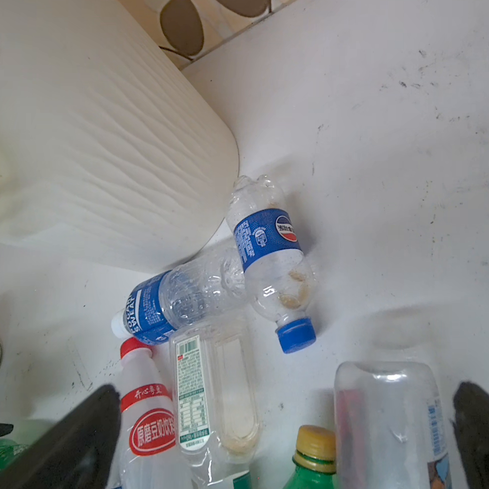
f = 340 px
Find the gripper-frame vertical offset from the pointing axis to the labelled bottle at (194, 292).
down 10.8 cm

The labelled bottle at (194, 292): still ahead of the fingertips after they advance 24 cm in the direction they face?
no

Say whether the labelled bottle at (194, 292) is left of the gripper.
yes

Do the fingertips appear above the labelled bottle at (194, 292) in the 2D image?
no

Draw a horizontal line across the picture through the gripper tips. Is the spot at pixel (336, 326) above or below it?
above

